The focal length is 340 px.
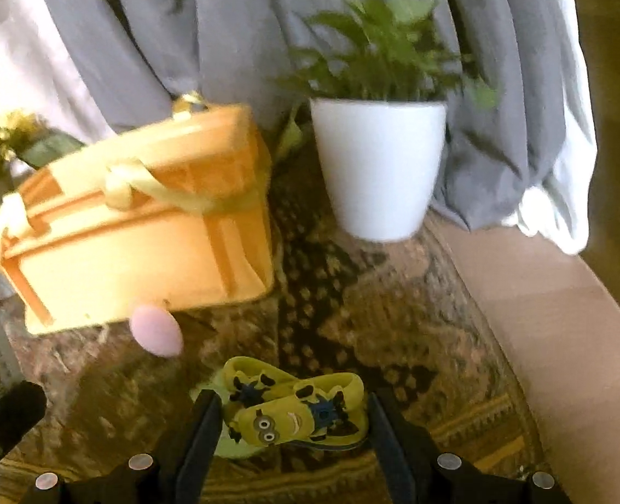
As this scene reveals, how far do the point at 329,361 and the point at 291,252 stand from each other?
0.144 m

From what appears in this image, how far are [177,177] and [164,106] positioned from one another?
280mm

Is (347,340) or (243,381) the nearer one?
(243,381)

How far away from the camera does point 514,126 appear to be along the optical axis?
290mm

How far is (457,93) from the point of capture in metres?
0.352

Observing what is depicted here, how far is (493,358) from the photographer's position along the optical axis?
230 millimetres

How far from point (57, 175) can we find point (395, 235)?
0.432 meters

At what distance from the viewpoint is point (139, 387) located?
230 mm

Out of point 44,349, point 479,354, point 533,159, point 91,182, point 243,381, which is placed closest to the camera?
point 243,381

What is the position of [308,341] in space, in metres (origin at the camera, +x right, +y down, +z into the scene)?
(-0.001, 0.070, 0.259)

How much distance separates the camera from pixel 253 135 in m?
0.319

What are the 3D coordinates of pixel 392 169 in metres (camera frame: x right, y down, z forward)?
(0.077, -0.079, 0.308)

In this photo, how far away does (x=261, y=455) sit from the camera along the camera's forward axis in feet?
0.607

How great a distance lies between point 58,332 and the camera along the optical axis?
0.943ft

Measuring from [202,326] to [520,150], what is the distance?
1.203ft

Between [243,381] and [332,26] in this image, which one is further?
[332,26]

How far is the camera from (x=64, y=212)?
21.4 cm

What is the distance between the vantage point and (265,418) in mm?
94

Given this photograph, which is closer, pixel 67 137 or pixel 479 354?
pixel 479 354

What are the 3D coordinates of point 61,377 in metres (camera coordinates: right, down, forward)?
(-0.237, 0.109, 0.239)

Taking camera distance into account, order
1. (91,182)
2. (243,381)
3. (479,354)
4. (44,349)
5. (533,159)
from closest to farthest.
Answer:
(243,381)
(479,354)
(44,349)
(533,159)
(91,182)

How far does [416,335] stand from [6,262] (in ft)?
1.247

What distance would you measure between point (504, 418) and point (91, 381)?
0.336m
